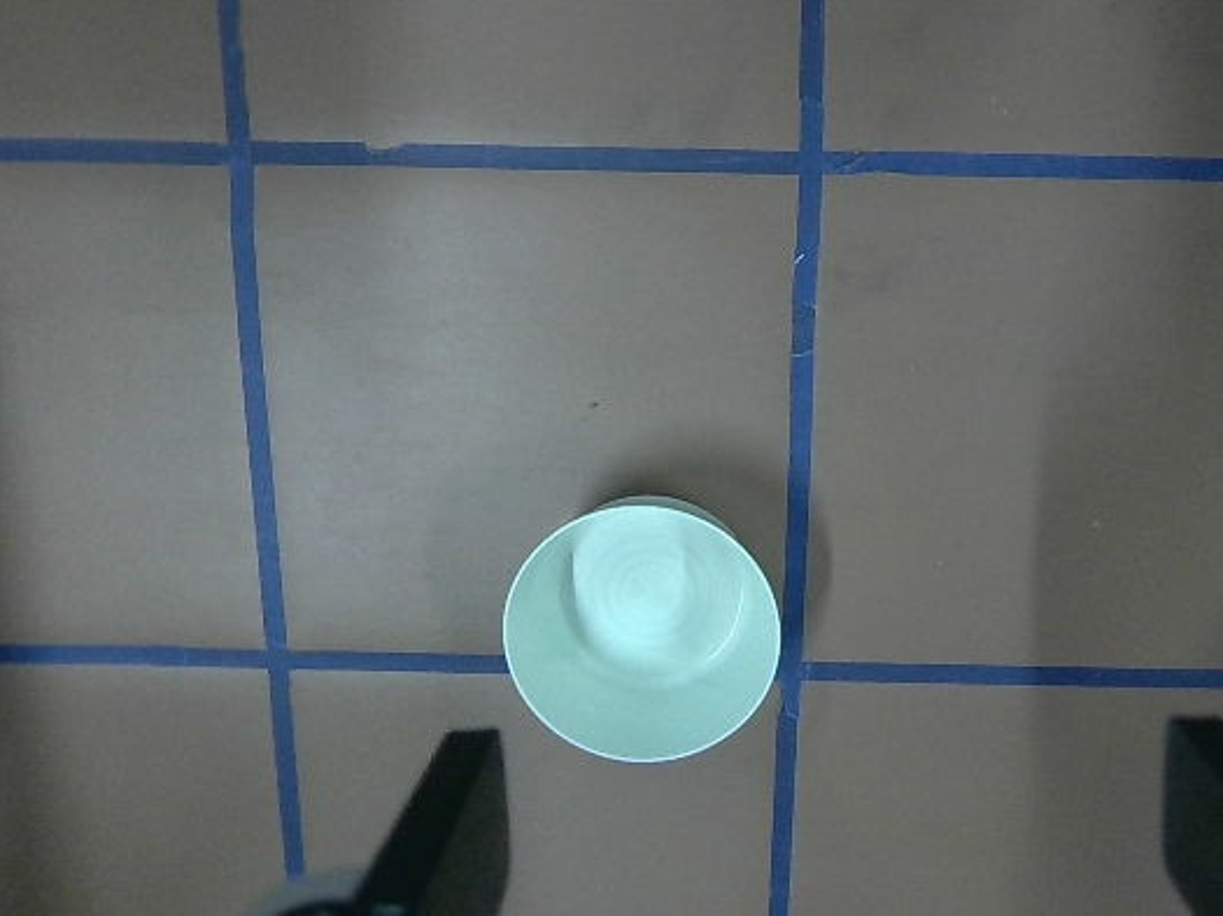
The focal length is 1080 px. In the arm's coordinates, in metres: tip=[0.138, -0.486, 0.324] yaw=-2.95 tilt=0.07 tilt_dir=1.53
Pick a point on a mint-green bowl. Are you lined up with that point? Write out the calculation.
Mint-green bowl: pixel (641, 614)
Where the gripper would land: (788, 369)
Error right in the image ≈ -0.070 m
Error up in the image ≈ -0.119 m
Image right, in the arm's axes = (cos(yaw), sin(yaw)) = (cos(-2.95), sin(-2.95)) = (-0.982, -0.190)
Image up, in the arm's axes = (-sin(yaw), cos(yaw)) = (0.190, -0.982)
Move = error right · image right + error up · image up = -0.070 · (-0.982, -0.190) + (-0.119) · (0.190, -0.982) = (0.046, 0.130) m
Target = tip + move = (0.138, -0.486) + (0.046, 0.130) = (0.184, -0.356) m
Length of the move = √(0.046² + 0.130²) = 0.138 m
Lined up (within 0.02 m)? 0.138 ≥ 0.02, so no
